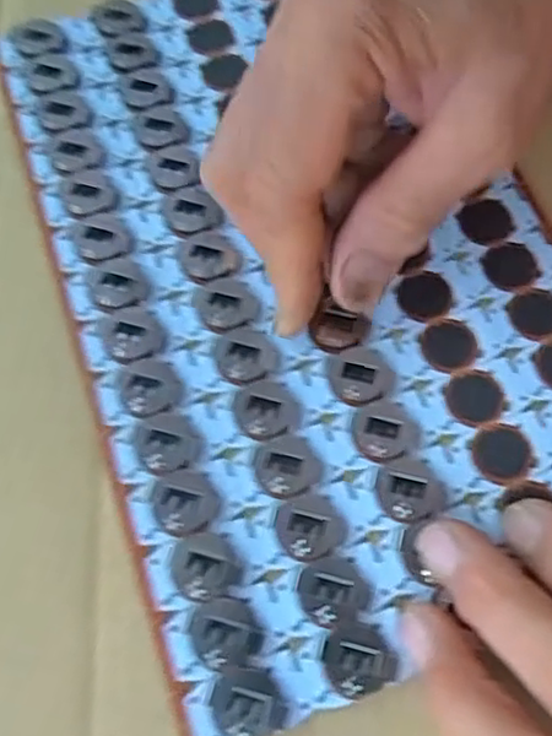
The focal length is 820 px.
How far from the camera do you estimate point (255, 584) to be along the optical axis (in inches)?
8.81

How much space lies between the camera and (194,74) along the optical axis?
0.949ft

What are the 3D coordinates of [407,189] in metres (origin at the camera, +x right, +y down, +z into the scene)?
(0.035, -0.048, 0.213)

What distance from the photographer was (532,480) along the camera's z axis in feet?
0.763

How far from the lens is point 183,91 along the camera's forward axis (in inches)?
11.28

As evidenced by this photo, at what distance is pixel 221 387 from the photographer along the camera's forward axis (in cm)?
24.5

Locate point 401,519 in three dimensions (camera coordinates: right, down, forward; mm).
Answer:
(35, 41, 228)

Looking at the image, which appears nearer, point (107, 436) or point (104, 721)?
point (104, 721)

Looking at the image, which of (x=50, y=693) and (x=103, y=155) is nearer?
(x=50, y=693)

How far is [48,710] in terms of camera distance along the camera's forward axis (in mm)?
217

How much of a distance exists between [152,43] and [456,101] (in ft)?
0.455

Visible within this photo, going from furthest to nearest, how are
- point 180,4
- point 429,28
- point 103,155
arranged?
point 180,4 → point 103,155 → point 429,28

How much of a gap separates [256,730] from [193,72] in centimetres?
21.3

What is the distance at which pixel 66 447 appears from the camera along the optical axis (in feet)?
0.801

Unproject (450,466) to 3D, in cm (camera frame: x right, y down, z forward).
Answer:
(5.0, 2.8, 23.5)

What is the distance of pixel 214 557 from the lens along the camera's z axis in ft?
0.733

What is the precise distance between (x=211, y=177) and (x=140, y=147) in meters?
0.051

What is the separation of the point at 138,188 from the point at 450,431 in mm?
130

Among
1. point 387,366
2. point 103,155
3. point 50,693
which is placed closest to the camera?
point 50,693

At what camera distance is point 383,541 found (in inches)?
8.98

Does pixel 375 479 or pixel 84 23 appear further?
pixel 84 23

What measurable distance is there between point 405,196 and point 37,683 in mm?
159

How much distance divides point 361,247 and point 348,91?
0.044 meters
